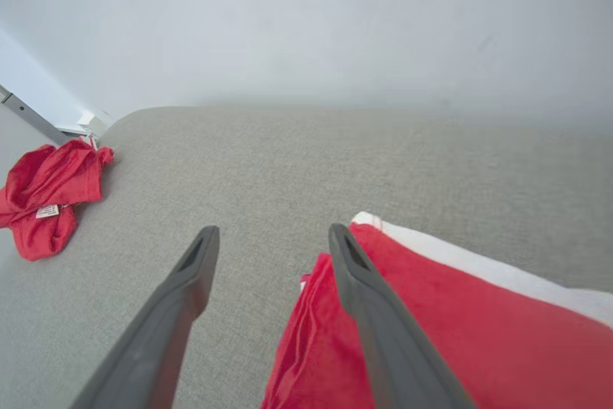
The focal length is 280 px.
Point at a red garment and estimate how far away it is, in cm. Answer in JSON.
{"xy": [54, 176], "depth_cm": 35.3}
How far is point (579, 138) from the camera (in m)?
0.212
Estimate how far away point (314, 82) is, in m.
0.458
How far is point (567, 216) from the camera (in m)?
0.182
